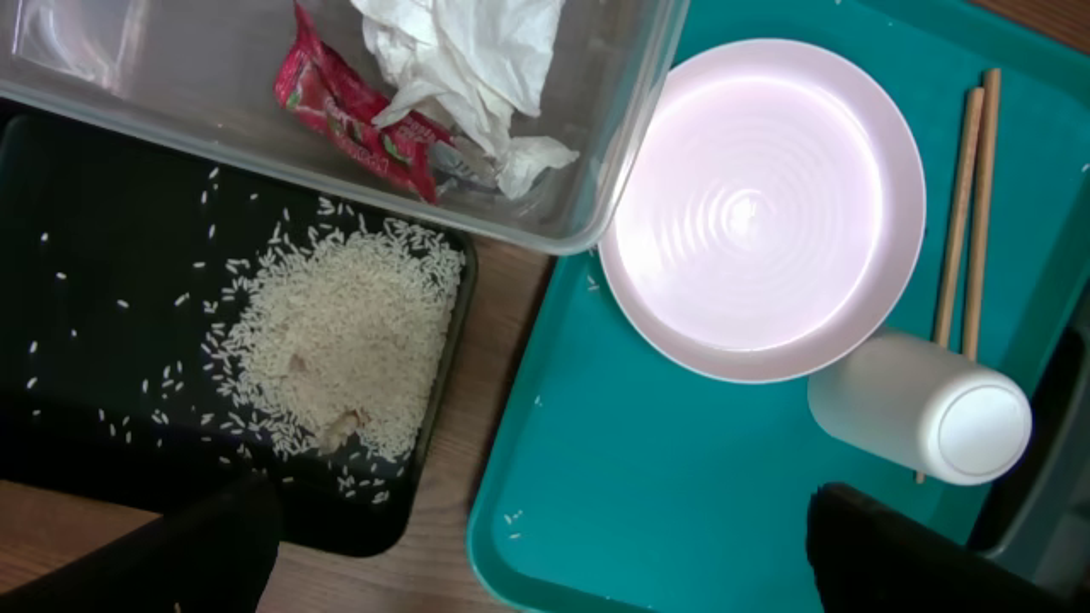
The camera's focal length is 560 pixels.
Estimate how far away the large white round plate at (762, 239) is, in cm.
30.9
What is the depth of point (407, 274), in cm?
30.9
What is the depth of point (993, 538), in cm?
33.5
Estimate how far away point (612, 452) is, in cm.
33.4
